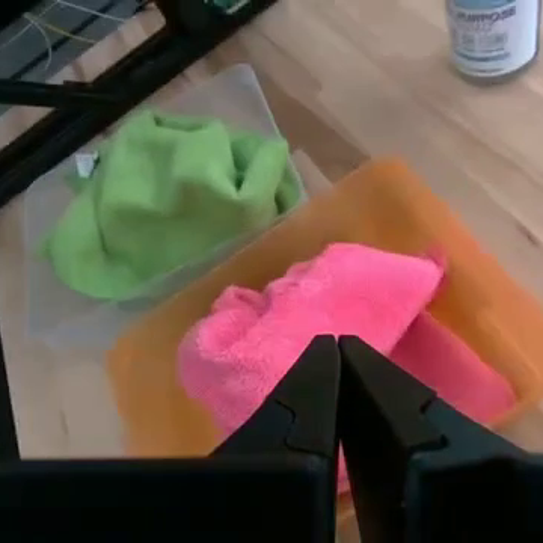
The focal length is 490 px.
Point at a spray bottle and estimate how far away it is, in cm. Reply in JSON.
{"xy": [490, 35], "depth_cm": 38.1}
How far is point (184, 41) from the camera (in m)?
0.593
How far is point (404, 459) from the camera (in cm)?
6.2
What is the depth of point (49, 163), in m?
0.601
